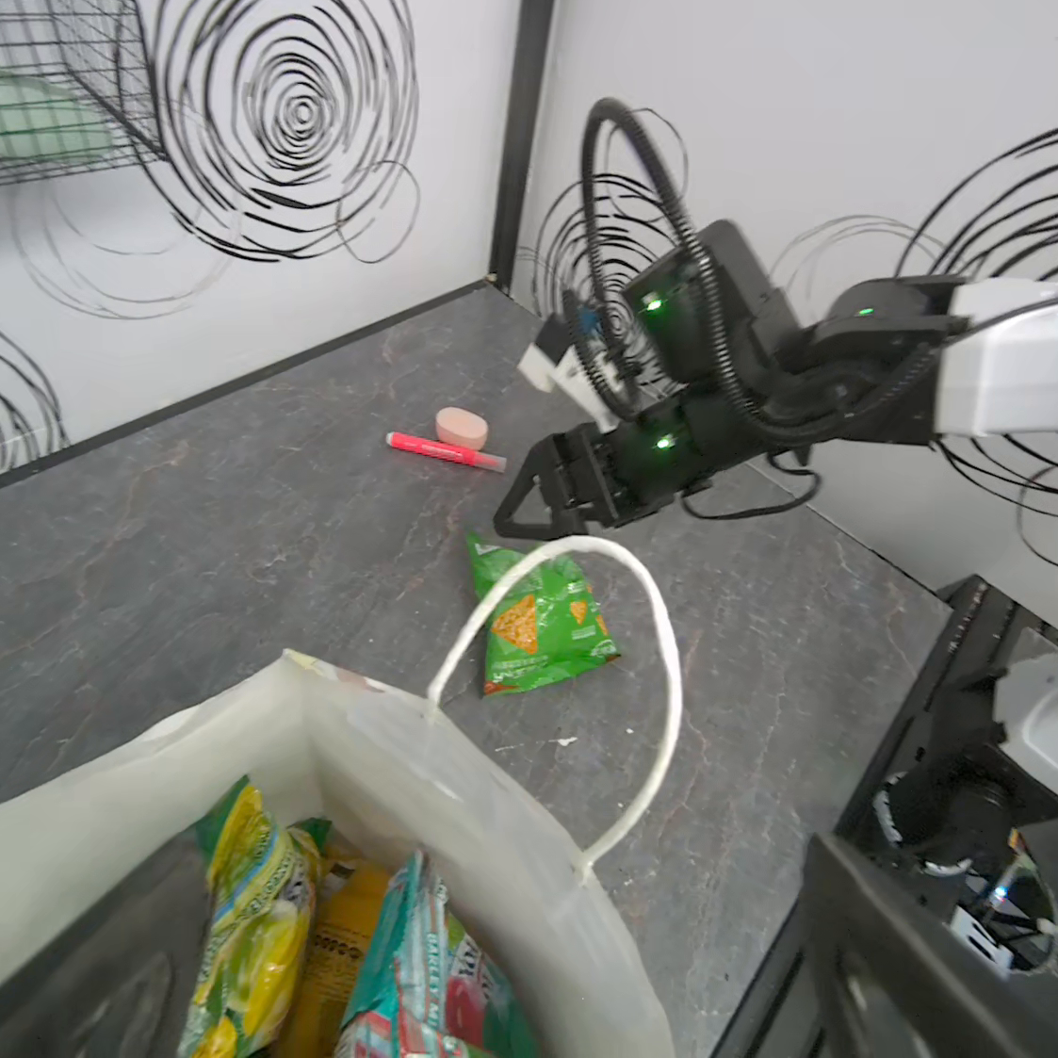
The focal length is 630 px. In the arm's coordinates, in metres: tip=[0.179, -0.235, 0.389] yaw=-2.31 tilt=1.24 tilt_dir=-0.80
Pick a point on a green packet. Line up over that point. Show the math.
Green packet: at (546, 631)
Going straight down, the gripper lands at: (427, 1032)
Offset right in the image ≈ 0.086 m
Offset up in the image ≈ 0.257 m
Image right, in the arm's axes = (cos(yaw), sin(yaw)) = (cos(-2.31), sin(-2.31)) = (-0.674, -0.739)
Image up, in the arm's axes = (-sin(yaw), cos(yaw)) = (0.739, -0.674)
Move = offset right × image right + offset up × image up = 0.086 × (-0.674, -0.739) + 0.257 × (0.739, -0.674) = (0.132, -0.237) m
Target = tip + move = (0.179, -0.235) + (0.132, -0.237) = (0.311, -0.472) m
Length of the move = √(0.132² + (-0.237)²) = 0.271 m
Lined up before the move (within 0.02 m)? 0.271 ≥ 0.02, so no
